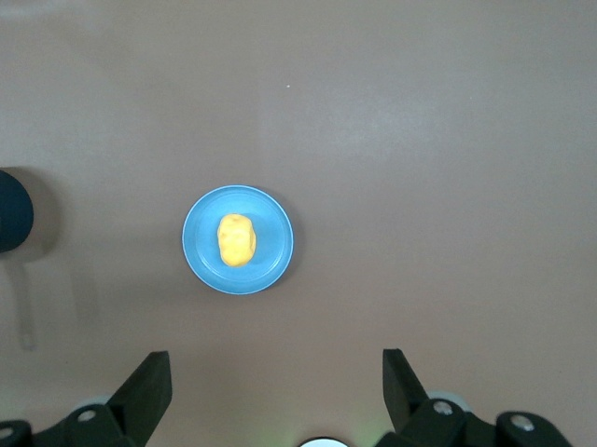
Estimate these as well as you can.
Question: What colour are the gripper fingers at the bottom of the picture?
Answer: The gripper fingers are black.

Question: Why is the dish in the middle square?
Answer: The dish in the middle is actually round, not square.

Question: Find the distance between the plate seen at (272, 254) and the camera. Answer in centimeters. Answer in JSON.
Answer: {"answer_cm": 65.4}

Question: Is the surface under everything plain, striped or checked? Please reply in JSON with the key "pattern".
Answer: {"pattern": "plain"}

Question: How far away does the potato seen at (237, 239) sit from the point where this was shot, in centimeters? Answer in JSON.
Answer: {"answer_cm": 60.5}

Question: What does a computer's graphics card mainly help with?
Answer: Rendering images and video

